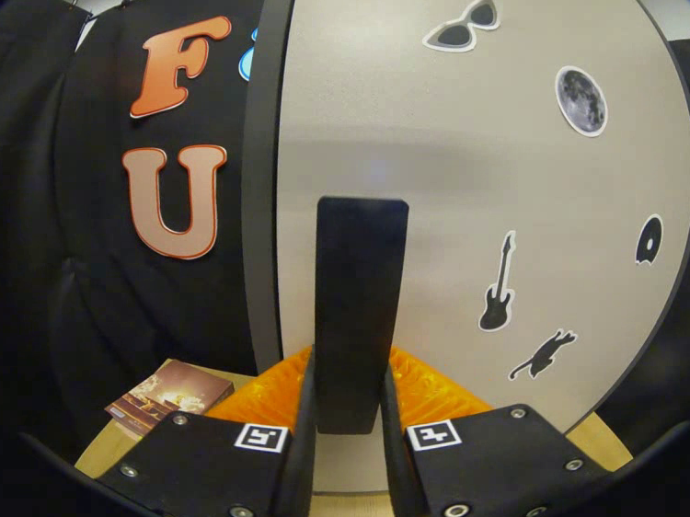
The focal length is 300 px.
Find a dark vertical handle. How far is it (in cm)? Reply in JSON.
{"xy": [360, 222], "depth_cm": 9.5}
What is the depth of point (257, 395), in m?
0.09
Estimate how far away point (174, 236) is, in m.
0.64
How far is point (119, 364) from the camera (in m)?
0.65
